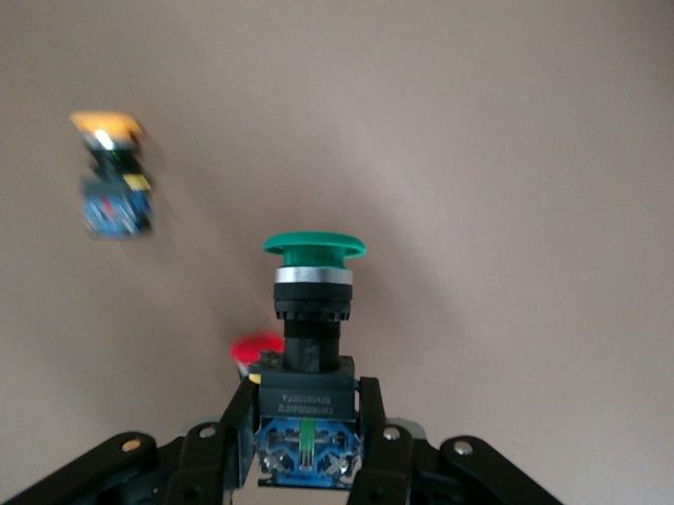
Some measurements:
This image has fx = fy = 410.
The depth of the round green cap is 15 centimeters.
The estimate for the length of the round green cap is 4 centimeters.
